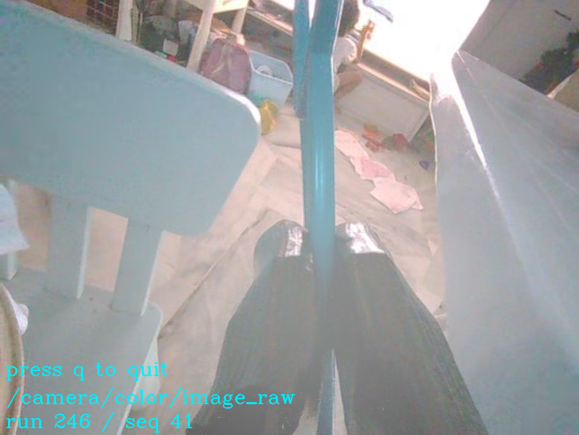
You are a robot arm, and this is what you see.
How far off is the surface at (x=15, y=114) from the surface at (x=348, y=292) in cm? 44.7 centimetres.
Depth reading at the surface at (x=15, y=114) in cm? 38.0 centimetres.
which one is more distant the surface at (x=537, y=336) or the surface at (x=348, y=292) The surface at (x=537, y=336).
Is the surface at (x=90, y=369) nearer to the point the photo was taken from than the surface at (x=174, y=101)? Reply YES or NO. NO.
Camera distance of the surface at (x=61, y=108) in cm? 37.6 centimetres.
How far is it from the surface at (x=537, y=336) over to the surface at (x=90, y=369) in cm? 49.3 centimetres.
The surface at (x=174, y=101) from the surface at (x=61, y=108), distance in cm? 11.9 centimetres.
